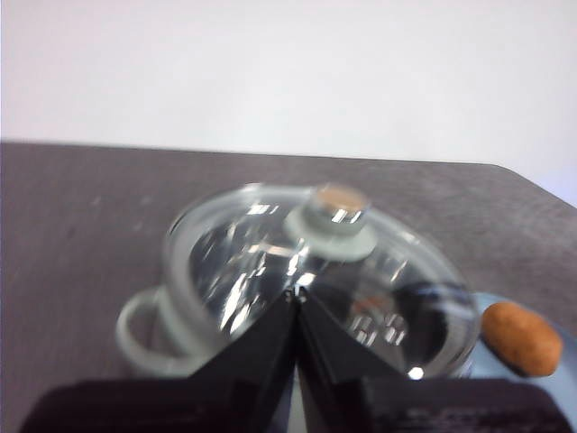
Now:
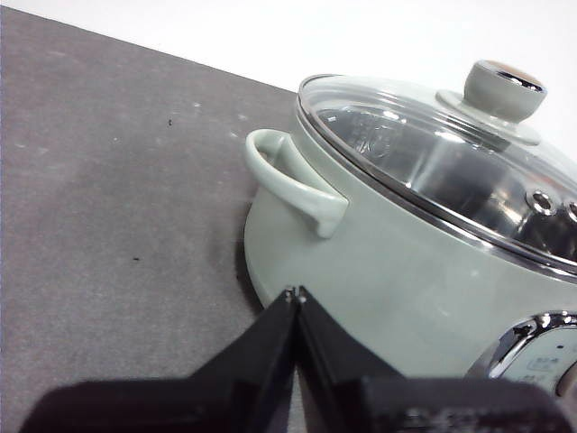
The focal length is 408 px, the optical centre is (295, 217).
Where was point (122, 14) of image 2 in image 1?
[1, 115]
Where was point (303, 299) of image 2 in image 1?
on the gripper
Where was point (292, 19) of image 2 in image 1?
[177, 85]
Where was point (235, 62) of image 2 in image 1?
[130, 135]
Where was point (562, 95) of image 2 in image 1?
[442, 101]
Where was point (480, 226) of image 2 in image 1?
hidden
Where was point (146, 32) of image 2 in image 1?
[31, 126]
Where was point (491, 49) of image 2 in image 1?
[370, 75]
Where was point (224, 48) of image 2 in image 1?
[115, 124]
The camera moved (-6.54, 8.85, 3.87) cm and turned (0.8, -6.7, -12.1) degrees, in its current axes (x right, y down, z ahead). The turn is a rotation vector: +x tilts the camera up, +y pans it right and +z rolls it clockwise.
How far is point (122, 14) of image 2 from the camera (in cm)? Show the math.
Same point in image 1: (1, 115)
Lens distortion: small
With the camera's turn undone = (1, 115) rotated by (-0.8, 6.7, 12.1) degrees = (93, 78)
Shift in y = 78 - 14 = 64 px
Pixels from centre = 78 - 217 = -139 px
Depth = (focal length * move down - pixels from centre * move ahead) / shift = (408 * 8.85 - (-139) * 3.87) / 64 = (3610.8 - (-537.93)) / 64 = 4148.73 / 64 = 64.8 cm
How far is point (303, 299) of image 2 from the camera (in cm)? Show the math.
Same point in image 1: it moves with the camera, so can't triangulate
Depth: about 11.7 cm
